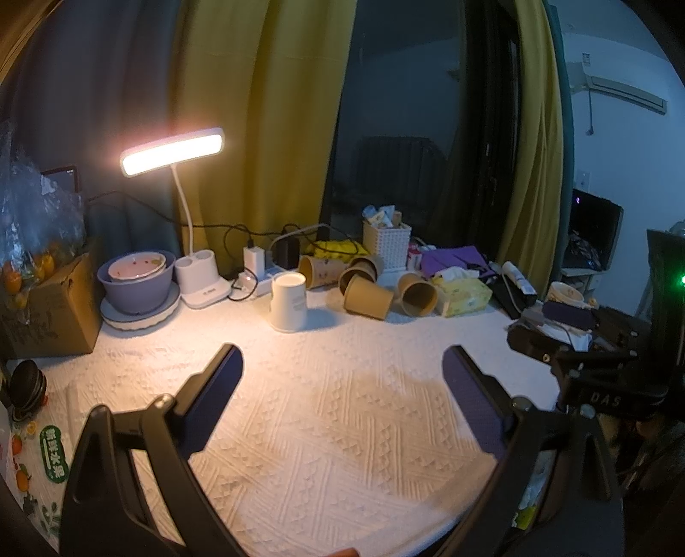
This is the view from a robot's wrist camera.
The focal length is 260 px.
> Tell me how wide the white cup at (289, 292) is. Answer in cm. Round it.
I'd say 6 centimeters.
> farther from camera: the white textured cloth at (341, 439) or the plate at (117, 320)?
The plate is further.
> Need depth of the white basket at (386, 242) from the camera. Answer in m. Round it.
Depth: 0.63 meters.
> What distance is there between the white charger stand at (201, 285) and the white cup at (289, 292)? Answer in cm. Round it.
It's about 21 centimeters.
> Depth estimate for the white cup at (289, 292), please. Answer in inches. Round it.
Estimated at 16 inches.
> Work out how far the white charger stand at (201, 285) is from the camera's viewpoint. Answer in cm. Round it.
47 centimeters from the camera.
